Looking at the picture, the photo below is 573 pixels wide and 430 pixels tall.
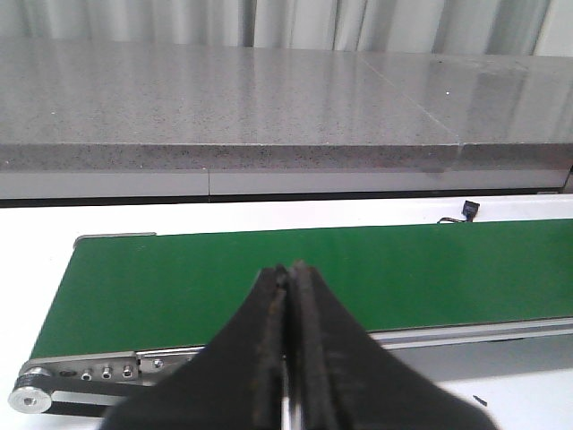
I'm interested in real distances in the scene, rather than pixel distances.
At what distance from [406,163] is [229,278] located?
36.9 centimetres

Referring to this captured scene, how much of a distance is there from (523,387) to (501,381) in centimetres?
1.9

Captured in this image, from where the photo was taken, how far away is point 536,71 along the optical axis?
1124 millimetres

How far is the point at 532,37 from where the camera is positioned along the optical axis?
1295 millimetres

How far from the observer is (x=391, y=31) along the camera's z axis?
3.984 feet

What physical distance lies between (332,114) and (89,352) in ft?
1.763

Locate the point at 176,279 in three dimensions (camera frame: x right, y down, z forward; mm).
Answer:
(-102, 77, 406)

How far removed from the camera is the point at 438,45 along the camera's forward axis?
4.157 feet

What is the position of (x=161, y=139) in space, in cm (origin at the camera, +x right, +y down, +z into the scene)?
(-17.4, -7.7, 60.9)

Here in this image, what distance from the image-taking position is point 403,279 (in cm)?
42.1

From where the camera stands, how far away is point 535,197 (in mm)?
729

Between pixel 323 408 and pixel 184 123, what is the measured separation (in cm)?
64.0

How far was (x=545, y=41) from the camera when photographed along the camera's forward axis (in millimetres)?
1300

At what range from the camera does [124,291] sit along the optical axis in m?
0.389

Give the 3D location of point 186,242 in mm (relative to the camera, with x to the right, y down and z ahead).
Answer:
(-104, 49, 456)

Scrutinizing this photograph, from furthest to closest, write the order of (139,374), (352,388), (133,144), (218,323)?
(133,144), (218,323), (139,374), (352,388)

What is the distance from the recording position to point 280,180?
2.182 ft

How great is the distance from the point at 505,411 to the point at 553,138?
48.2 cm

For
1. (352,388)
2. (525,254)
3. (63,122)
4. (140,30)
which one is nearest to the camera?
(352,388)

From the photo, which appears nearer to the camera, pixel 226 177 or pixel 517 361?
pixel 517 361

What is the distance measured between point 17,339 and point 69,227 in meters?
0.188

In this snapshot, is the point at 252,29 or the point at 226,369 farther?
the point at 252,29

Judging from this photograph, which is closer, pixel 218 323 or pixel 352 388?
pixel 352 388
